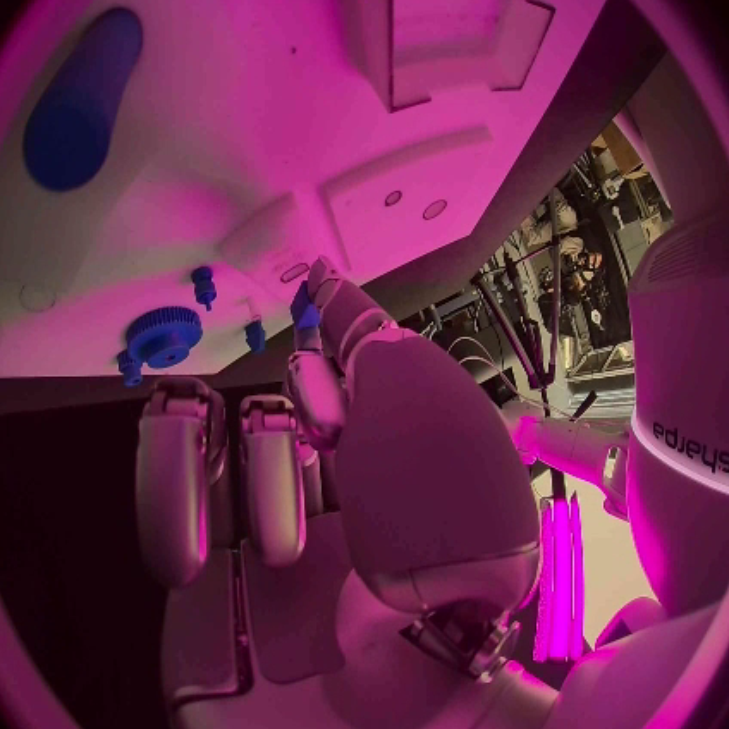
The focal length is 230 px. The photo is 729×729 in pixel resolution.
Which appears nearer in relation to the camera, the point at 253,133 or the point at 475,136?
the point at 253,133

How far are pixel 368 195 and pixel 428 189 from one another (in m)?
0.049

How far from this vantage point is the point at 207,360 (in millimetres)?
247

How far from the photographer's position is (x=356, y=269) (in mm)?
217

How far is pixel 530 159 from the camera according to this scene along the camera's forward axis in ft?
0.510

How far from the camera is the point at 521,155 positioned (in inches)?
5.90

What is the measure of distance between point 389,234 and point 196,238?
0.143 meters

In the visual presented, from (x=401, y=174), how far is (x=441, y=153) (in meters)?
0.027

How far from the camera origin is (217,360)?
26.4 cm

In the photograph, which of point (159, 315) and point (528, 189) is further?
point (528, 189)

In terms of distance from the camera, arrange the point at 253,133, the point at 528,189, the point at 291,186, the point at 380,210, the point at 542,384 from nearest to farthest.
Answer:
the point at 253,133 < the point at 291,186 < the point at 380,210 < the point at 528,189 < the point at 542,384

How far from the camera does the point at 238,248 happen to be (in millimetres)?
115

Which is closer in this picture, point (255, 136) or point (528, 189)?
point (255, 136)

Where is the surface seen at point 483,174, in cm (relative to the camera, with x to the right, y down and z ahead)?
(9.7, -12.4, 15.0)

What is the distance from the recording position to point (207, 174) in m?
0.073

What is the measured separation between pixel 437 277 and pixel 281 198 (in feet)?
1.193

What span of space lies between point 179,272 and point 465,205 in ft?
0.762

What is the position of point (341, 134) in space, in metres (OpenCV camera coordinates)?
(-0.011, -0.089, 0.091)

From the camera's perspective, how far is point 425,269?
346 mm

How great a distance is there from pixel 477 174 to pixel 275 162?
0.479 ft

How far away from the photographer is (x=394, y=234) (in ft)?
0.615

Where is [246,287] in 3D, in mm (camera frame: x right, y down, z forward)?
(-94, -50, 167)

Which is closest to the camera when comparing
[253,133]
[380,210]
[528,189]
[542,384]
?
[253,133]
